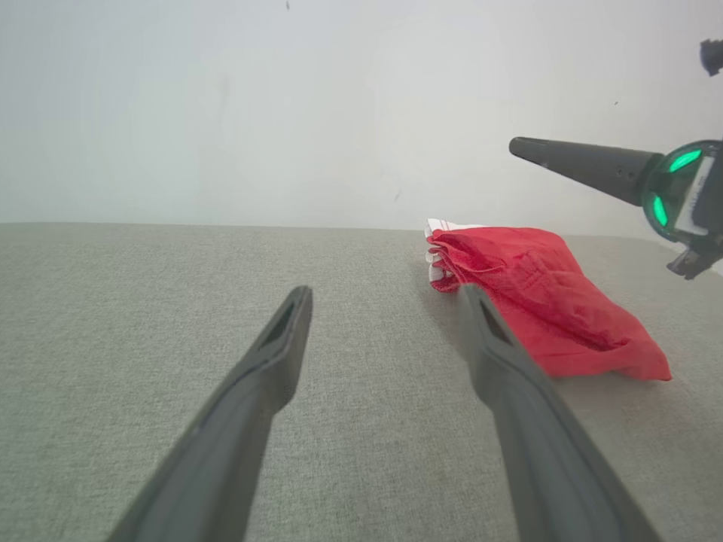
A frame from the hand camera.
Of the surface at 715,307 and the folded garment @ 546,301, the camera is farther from the surface at 715,307.
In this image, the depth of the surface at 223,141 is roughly 57.2 cm.
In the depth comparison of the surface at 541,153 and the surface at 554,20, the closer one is the surface at 541,153.
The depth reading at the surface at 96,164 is 55.8 cm.
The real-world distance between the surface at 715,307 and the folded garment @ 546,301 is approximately 29.6 cm.
